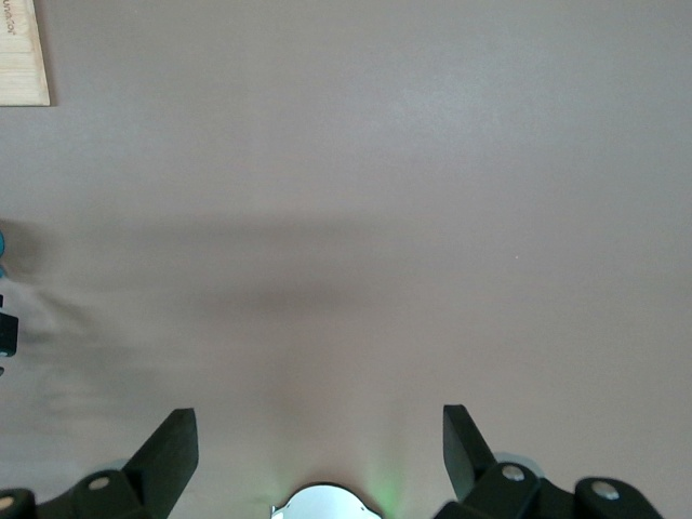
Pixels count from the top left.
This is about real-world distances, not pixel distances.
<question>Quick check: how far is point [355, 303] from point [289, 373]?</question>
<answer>~15.6 centimeters.</answer>
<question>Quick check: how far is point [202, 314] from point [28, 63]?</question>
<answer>~41.0 centimeters.</answer>
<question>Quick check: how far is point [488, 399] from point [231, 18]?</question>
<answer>~64.7 centimeters.</answer>
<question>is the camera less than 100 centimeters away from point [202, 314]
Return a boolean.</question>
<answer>True</answer>
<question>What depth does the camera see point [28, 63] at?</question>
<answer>~55.5 centimeters.</answer>
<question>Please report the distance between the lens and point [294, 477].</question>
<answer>~69.7 centimeters.</answer>
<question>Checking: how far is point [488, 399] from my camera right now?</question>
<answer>~63.8 centimeters.</answer>
